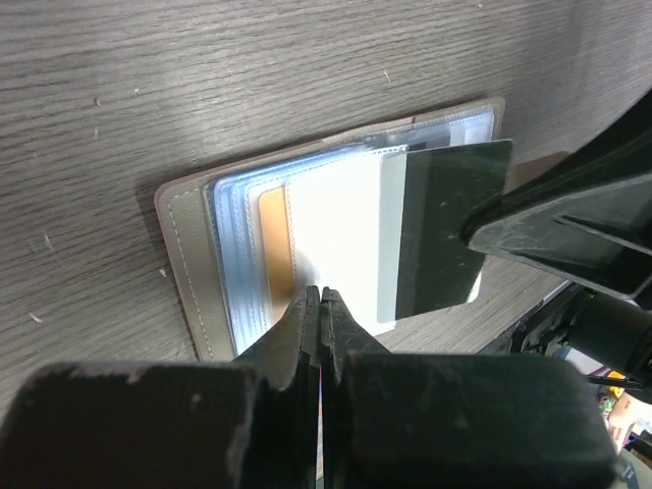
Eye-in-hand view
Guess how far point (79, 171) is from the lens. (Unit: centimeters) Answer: 10.0 cm
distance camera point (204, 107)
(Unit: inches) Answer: 4.4 in
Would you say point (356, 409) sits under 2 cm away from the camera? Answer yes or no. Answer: no
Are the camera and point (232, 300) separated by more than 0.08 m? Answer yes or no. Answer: yes
